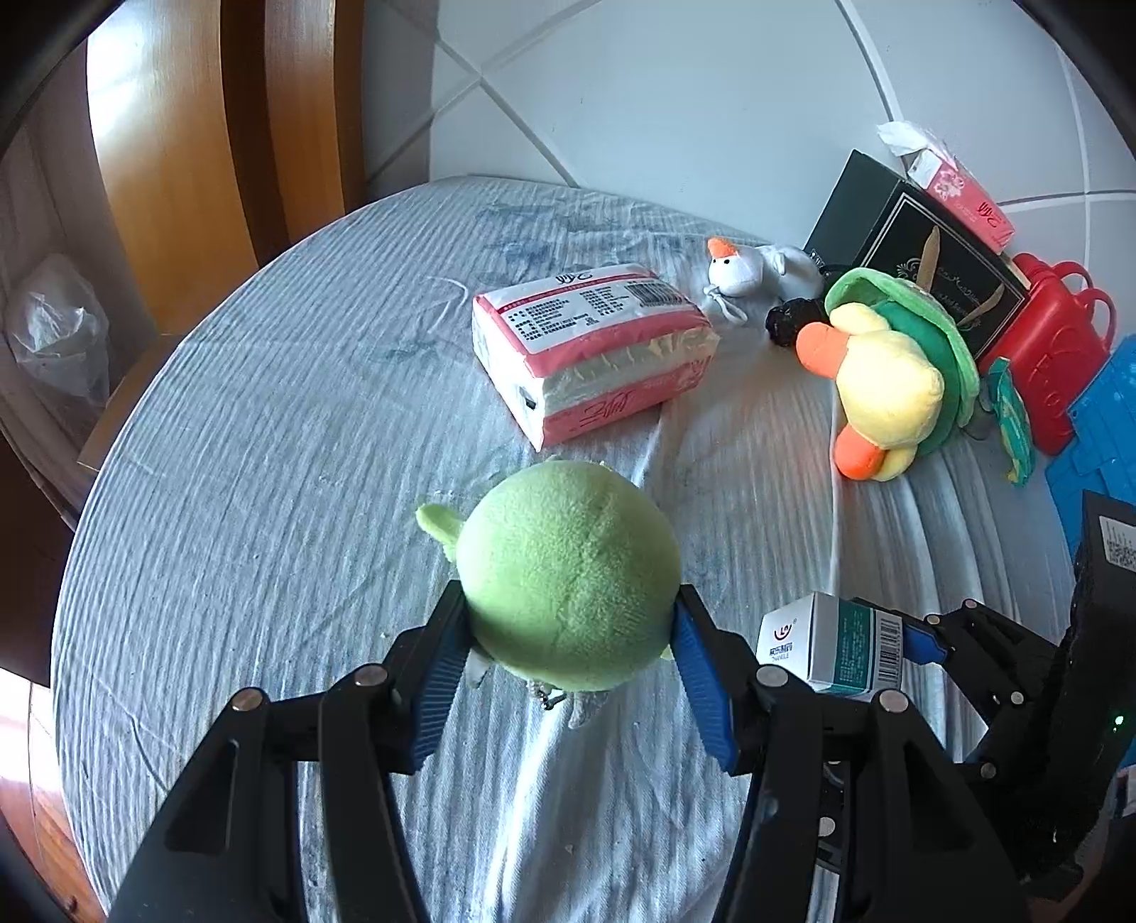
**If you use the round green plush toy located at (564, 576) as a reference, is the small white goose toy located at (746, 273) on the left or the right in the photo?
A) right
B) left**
A

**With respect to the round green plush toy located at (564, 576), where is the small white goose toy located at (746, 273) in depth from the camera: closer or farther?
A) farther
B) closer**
A

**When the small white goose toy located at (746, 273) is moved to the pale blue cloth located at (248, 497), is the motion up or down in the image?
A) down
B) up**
A

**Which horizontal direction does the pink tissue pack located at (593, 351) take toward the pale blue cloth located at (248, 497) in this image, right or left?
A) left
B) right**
A

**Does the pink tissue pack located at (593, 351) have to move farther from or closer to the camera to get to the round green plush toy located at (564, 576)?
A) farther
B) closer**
B

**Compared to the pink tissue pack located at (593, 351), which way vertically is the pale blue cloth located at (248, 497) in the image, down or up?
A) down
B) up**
A

